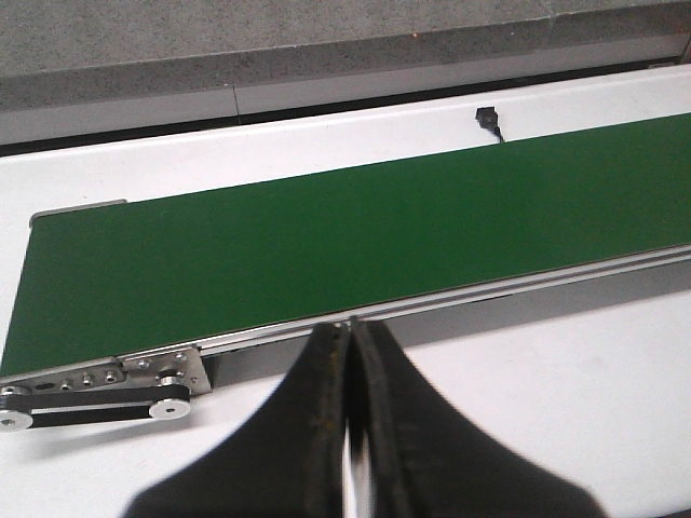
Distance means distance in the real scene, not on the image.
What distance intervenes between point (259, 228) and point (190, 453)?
17.4 cm

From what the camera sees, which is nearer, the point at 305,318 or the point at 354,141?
the point at 305,318

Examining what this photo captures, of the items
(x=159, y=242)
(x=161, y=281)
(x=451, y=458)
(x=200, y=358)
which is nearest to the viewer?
(x=451, y=458)

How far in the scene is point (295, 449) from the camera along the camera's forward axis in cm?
6.8

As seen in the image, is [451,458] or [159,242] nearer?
[451,458]

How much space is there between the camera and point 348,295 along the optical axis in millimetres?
386

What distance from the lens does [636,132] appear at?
49.7cm

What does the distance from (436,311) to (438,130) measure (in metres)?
0.25

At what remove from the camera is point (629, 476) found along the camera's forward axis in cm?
36.7

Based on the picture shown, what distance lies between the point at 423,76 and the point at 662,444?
44.7cm

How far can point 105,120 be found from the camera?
1.974 ft

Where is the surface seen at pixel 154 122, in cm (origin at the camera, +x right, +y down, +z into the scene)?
(-22.2, -13.1, 61.8)

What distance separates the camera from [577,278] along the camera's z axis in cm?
40.9

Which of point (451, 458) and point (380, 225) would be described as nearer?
point (451, 458)

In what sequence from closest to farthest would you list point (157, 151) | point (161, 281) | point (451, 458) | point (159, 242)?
point (451, 458), point (161, 281), point (159, 242), point (157, 151)

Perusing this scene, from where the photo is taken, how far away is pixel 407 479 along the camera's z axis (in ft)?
0.20

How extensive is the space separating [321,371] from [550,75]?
68.1cm

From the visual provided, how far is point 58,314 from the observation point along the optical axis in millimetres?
379

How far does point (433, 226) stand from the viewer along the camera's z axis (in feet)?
1.41

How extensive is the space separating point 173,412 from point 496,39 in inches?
20.30

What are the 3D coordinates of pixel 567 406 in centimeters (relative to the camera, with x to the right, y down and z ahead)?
(16.6, 12.8, 40.0)

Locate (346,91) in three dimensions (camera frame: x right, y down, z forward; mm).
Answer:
(0, -172, 634)

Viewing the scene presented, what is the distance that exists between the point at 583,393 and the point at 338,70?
0.41m
